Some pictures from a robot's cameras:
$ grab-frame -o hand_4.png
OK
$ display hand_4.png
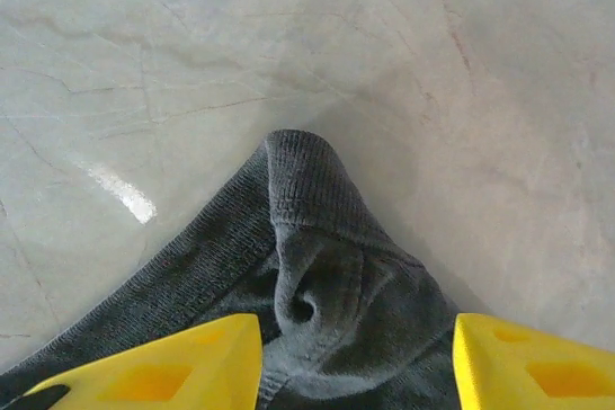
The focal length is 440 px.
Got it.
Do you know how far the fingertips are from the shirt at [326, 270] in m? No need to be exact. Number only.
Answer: 0.03
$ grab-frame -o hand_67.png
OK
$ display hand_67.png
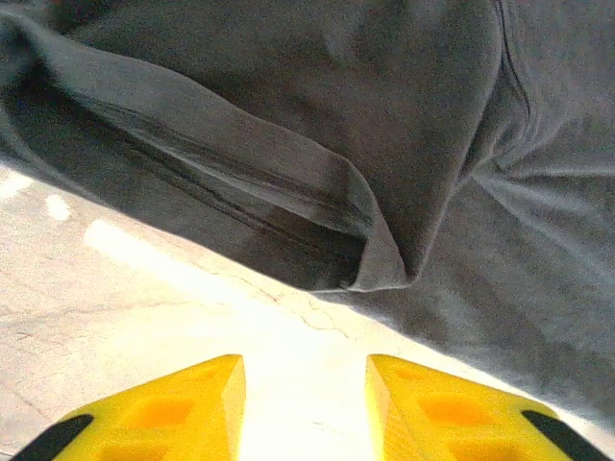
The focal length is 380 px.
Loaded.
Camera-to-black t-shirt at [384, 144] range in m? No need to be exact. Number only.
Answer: 0.17
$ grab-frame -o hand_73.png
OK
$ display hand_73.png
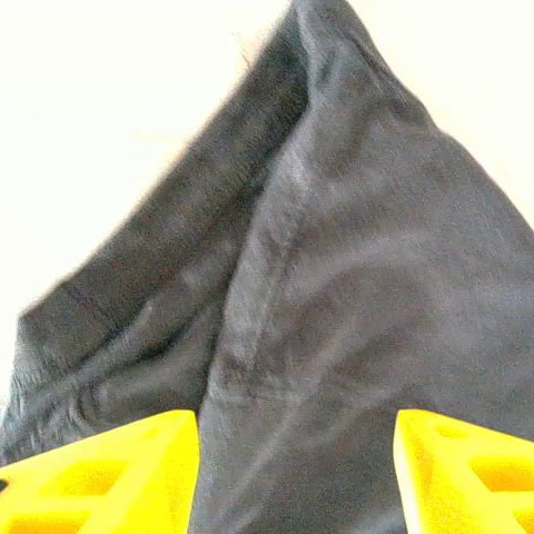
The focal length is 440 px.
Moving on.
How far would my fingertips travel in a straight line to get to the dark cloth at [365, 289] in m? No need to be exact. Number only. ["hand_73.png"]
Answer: 0.10
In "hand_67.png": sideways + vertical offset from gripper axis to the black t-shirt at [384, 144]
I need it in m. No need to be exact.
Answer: 0.04 right / 0.03 up
